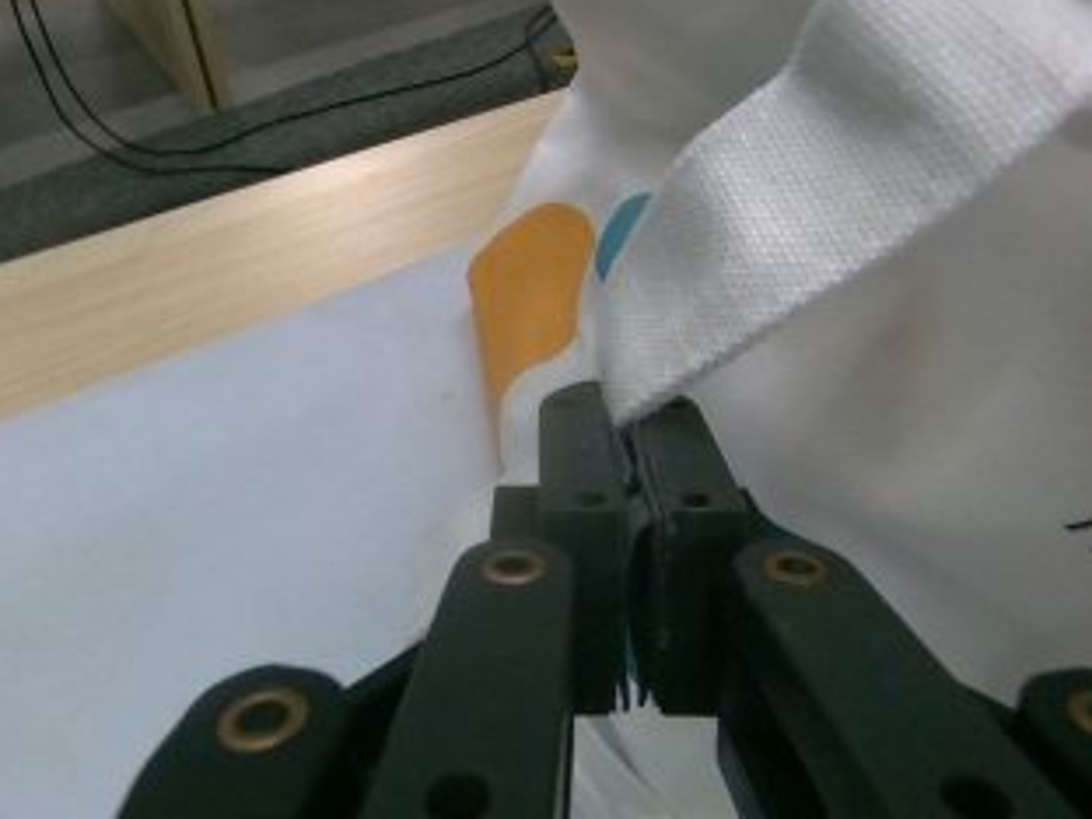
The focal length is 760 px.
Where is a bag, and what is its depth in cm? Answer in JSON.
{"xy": [890, 218], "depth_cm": 8.2}
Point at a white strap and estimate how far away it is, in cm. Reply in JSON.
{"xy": [943, 71], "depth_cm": 7.6}
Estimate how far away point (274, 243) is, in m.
0.332
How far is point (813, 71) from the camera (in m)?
0.084
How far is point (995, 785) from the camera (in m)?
0.049
